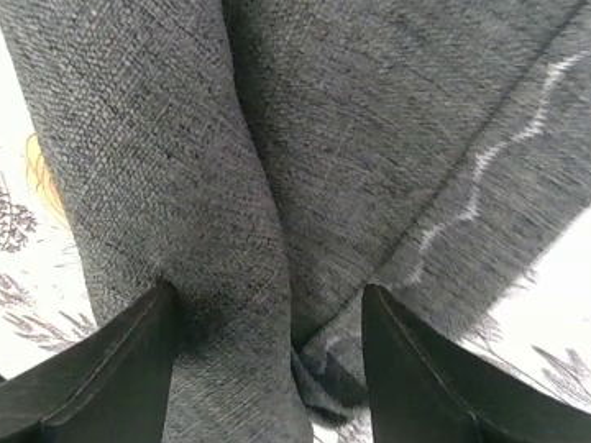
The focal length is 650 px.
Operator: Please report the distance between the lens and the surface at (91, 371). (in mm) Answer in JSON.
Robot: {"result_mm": 91}
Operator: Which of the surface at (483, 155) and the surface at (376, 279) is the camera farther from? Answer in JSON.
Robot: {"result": "surface at (376, 279)"}
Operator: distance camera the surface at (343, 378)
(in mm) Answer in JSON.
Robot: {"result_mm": 181}
